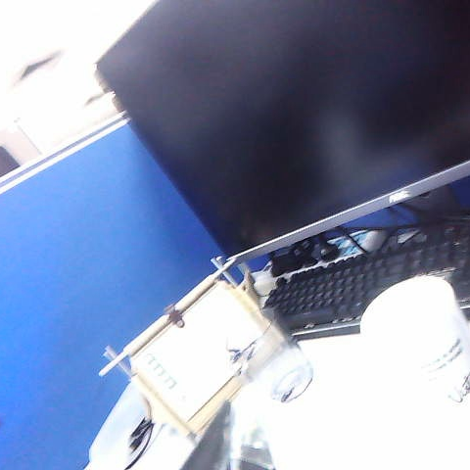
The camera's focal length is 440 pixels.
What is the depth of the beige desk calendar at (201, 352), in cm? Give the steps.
Physical size ~ 20.9 cm
Opposite edges: (148, 404), (255, 300)
Size in the image = sqrt((255 - 148)**2 + (404 - 300)**2) = 149 px
Distance from the camera = focal length * physical size / size in the image = 440 * 20.9 / 149 = 61.7 cm
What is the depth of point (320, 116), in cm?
54.4
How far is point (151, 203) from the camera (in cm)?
93.3
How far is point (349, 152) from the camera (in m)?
0.556
